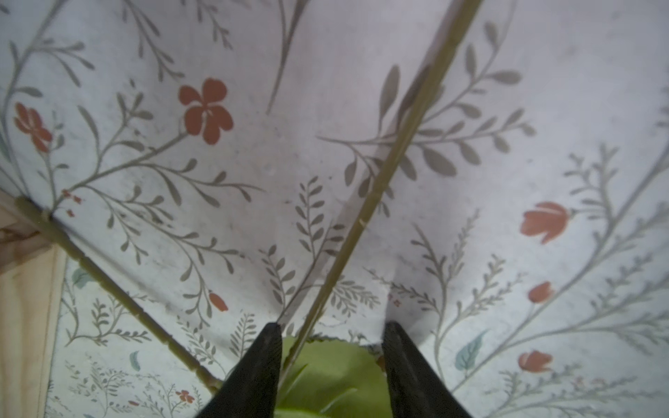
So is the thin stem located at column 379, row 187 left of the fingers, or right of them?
right
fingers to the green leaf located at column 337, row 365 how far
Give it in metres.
0.020
